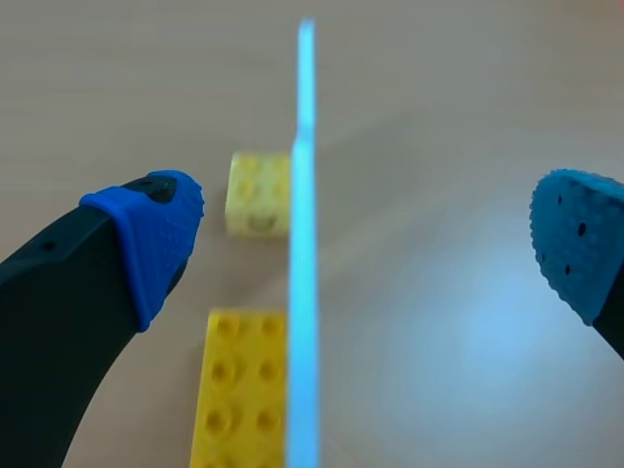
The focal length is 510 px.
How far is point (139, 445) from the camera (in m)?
0.179
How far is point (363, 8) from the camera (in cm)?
36.1
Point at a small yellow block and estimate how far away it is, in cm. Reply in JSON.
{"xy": [239, 416], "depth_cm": 16.4}
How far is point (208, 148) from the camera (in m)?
0.269
